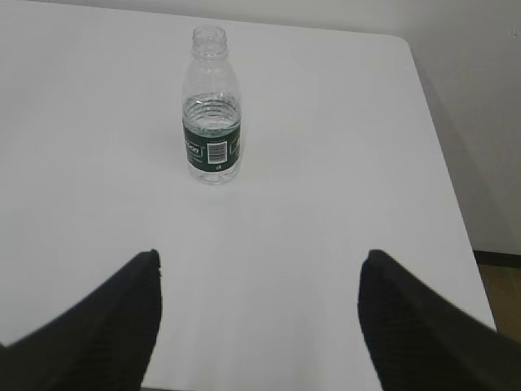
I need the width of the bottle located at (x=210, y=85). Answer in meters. Approx. 0.055 m
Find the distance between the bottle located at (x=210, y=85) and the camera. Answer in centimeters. Approx. 36.7 cm
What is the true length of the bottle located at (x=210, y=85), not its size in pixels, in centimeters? Approx. 16.8 cm
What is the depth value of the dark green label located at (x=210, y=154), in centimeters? Approx. 41.1 cm
